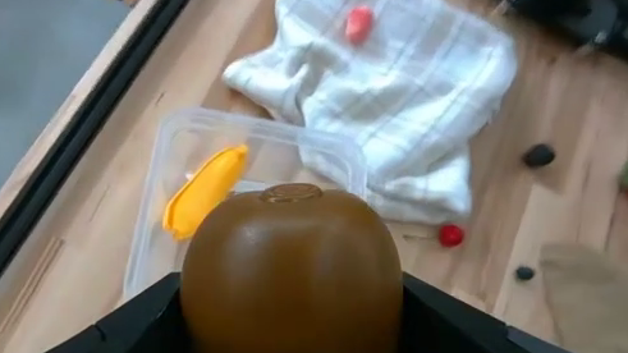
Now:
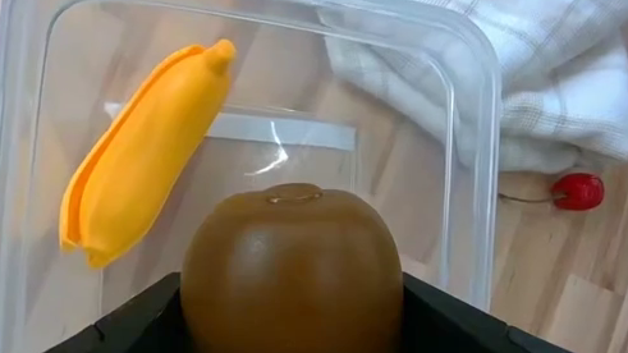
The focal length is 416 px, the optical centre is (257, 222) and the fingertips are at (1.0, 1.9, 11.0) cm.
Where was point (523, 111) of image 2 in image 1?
[406, 186]
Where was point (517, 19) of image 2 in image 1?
[397, 139]
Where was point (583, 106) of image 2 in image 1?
[437, 184]
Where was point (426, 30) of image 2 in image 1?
[344, 147]
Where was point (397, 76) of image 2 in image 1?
[336, 166]
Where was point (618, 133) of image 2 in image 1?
[455, 198]
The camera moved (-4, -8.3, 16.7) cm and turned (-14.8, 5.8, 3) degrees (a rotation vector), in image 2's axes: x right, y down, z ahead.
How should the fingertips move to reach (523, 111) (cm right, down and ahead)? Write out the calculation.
Same point in image 1: (406, 186)
Lens distortion: small
Corrected for the turn = (406, 186) rotated by (14.8, -5.8, -3) degrees = (362, 69)
Parallax in x = 362 - 523 = -161 px
Pixels from centre = 362 - 257 = 105 px
Depth = (focal length * move right - pixels from centre * move ahead) / parallax = (416 * (-4) - 105 * 16.7) / (-161) = (-1664 - 1753.5) / (-161) = -3417.5 / (-161) = 21.2 cm
Right of the camera: about 13.8 cm
Down from the camera: about -5.7 cm
Offset = (right, down, depth) - fingertips = (13.8, -5.7, 21.2) - (1.0, 1.9, 11.0) = (12.8, -7.6, 10.2) cm
If I closed now, would that point be between the fingertips? no
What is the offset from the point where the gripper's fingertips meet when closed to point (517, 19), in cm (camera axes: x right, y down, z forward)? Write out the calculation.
Same point in image 1: (397, 139)
Lens distortion: small
Corrected for the turn = (397, 139) rotated by (14.8, -5.8, -3) degrees = (354, 16)
Parallax in x = 354 - 517 = -163 px
Pixels from centre = 354 - 257 = 97 px
Depth = (focal length * move right - pixels from centre * move ahead) / parallax = (416 * (-4) - 97 * 16.7) / (-163) = (-1664 - 1619.9) / (-163) = -3283.9 / (-163) = 20.1 cm
Right of the camera: about 12.8 cm
Down from the camera: about -9.9 cm
Offset = (right, down, depth) - fingertips = (12.8, -9.9, 20.1) - (1.0, 1.9, 11.0) = (11.8, -11.8, 9.1) cm
If I closed now, would that point be between the fingertips? no
